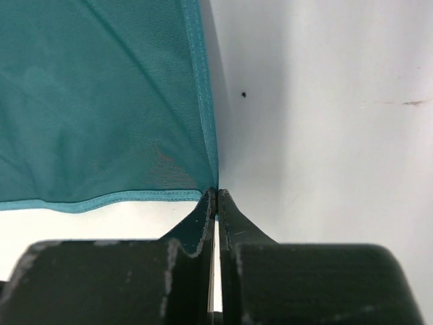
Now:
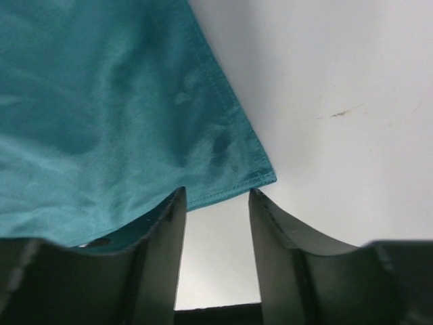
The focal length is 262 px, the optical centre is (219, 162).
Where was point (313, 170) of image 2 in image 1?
[359, 167]
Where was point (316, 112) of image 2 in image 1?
[387, 96]
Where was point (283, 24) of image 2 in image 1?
out of view
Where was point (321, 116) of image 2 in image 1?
[390, 101]
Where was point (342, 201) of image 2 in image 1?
[379, 213]
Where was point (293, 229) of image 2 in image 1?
on the gripper
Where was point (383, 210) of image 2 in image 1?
[422, 237]
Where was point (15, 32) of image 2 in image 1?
out of view
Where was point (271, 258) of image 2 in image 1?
on the gripper
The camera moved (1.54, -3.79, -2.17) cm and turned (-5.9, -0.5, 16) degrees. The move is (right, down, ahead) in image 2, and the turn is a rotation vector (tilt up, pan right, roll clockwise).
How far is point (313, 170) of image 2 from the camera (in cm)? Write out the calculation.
Same point in image 1: (359, 167)
Lens distortion: small
Without the rotation = (359, 167) rotated by (5.9, 0.5, -16) degrees = (356, 100)
Shift in y = 100 - 170 = -70 px
Pixels from centre = 100 - 162 = -62 px
Depth = (focal length * move down - pixels from centre * move ahead) / shift = (262 * (-3.79) - (-62) * (-2.17)) / (-70) = (-992.98 - 134.54) / (-70) = -1127.52 / (-70) = 16.1 cm
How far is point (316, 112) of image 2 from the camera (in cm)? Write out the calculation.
Same point in image 1: (387, 96)
Lens distortion: small
Without the rotation = (387, 96) rotated by (5.9, 0.5, -16) degrees = (368, 19)
Shift in y = 19 - 112 = -93 px
Pixels from centre = 19 - 162 = -143 px
Depth = (focal length * move down - pixels from centre * move ahead) / shift = (262 * (-3.79) - (-143) * (-2.17)) / (-93) = (-992.98 - 310.31) / (-93) = -1303.29 / (-93) = 14.0 cm
